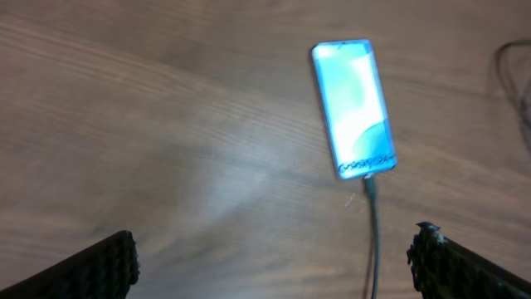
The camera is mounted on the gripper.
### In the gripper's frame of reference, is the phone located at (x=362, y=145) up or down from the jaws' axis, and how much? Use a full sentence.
For the arm to point straight at the phone located at (x=362, y=145), its up/down shift in the gripper's frame is 2.3 inches down.

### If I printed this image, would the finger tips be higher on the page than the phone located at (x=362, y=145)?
Nope.

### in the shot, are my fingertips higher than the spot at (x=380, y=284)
Yep.

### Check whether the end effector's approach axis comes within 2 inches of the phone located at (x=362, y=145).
nope

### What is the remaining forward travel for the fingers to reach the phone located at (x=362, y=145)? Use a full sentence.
Counting only the direction the gripper points, the phone located at (x=362, y=145) is ahead of the jaw tips by 8.1 inches.

